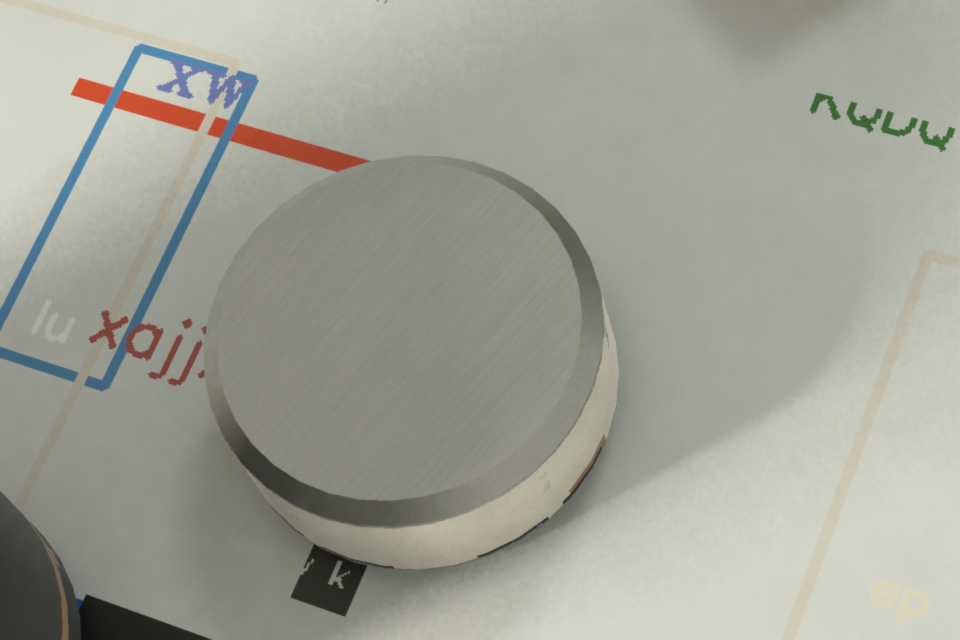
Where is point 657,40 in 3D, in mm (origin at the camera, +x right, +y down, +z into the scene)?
(41, -65, 559)

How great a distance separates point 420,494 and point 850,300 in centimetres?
10.8

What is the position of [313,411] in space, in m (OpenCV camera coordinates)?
(-0.034, 0.019, 0.495)

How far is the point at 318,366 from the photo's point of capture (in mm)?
499

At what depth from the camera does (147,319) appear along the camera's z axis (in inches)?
21.68

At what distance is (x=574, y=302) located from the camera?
495 millimetres

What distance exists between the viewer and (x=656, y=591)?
0.503 metres

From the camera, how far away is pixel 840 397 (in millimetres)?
514

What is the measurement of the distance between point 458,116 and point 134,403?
0.327 feet

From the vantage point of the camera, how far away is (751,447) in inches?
20.19

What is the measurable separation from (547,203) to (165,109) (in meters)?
0.113

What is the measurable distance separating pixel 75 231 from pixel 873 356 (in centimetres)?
18.7

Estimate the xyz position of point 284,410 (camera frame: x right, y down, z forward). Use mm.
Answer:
(-40, 19, 496)

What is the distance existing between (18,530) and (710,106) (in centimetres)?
18.2

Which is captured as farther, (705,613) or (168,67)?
(168,67)

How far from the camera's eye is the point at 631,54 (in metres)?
0.559

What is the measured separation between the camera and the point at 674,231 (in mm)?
538

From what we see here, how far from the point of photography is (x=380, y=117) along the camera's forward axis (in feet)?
1.847

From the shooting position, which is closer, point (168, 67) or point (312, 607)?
point (312, 607)

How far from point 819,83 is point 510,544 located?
12.9cm
